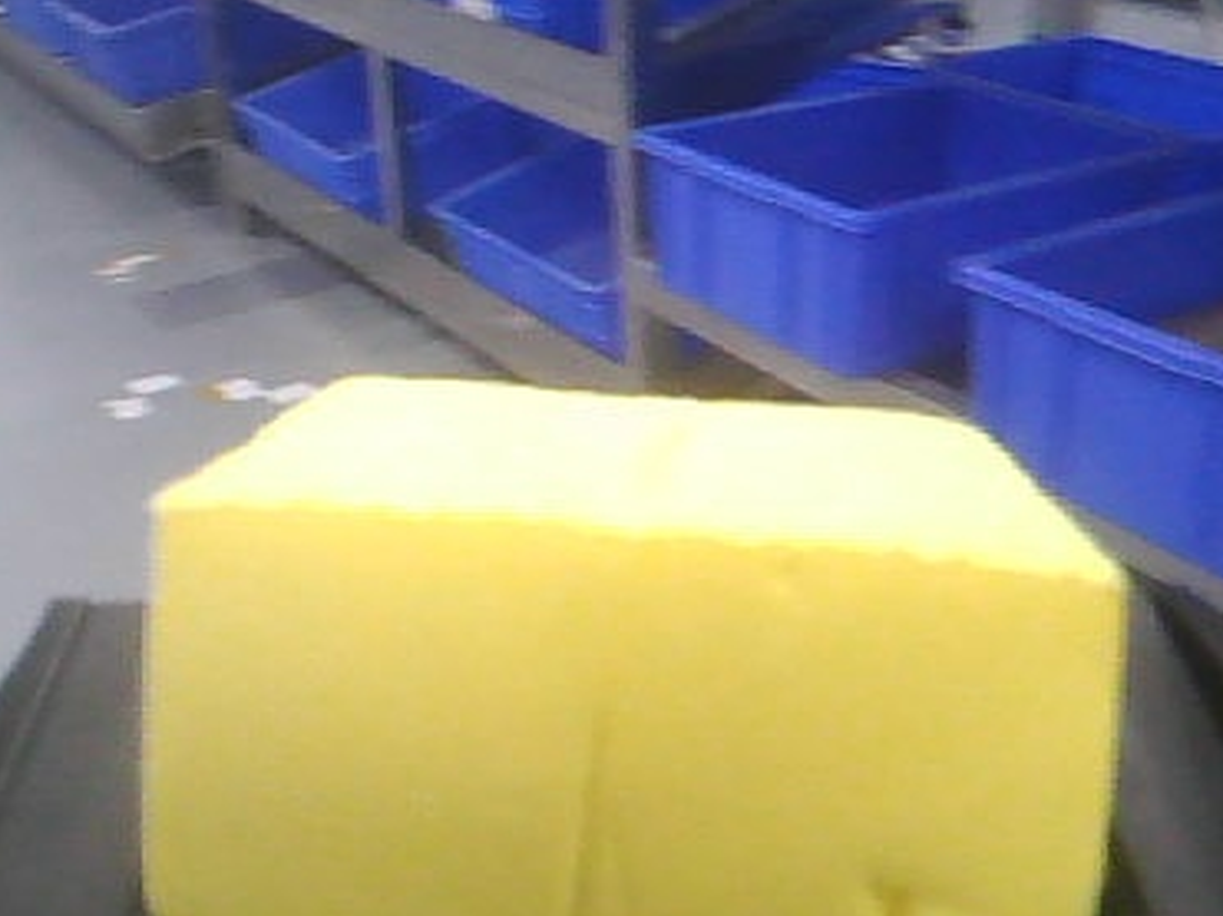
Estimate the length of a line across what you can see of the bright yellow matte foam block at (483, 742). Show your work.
True size ≈ 5.0 cm
Endpoints: (143, 742), (1115, 742)
Apparent size = 1115 − 143 = 972 px
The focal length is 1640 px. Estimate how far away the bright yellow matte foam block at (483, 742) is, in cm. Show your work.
Distance from the camera = focal length × true size / apparent size = 1640 × 5.0 / 972 = 8.4 cm
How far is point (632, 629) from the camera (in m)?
0.083
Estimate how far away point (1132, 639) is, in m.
0.107
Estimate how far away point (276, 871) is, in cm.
8.7
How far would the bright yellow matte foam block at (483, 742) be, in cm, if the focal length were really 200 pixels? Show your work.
Distance from the camera = focal length × true size / apparent size = 200 × 5.0 / 972 = 1.0 cm
